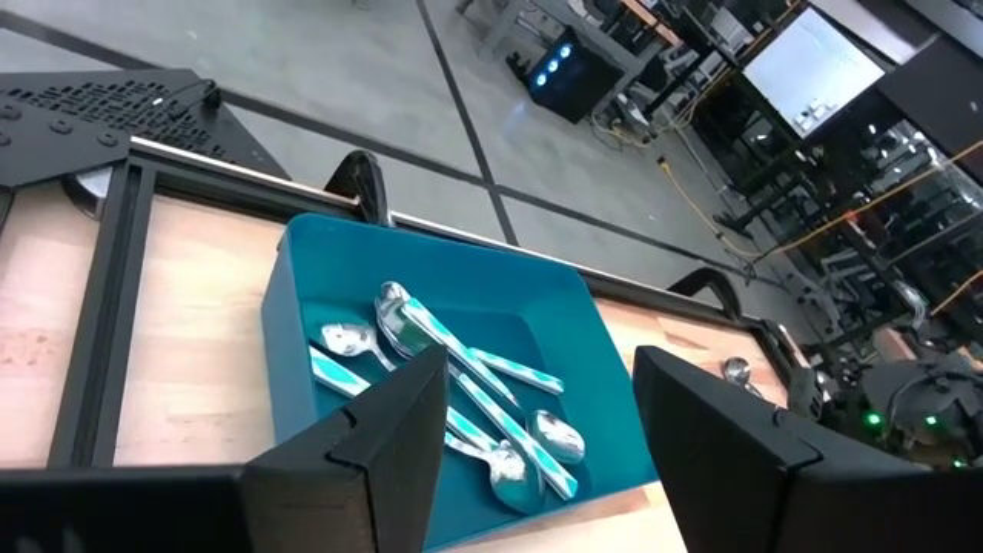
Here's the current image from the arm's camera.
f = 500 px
How far are you from the blue tray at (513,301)? Measure from the fingertips.
32.4 centimeters
what sideways move puts the gripper in line with the smooth turquoise plastic spoon handle at (332,375)?
left 10.8 centimeters
What distance separates the smooth turquoise plastic spoon handle at (332,375) from the camera?
29.3 centimeters
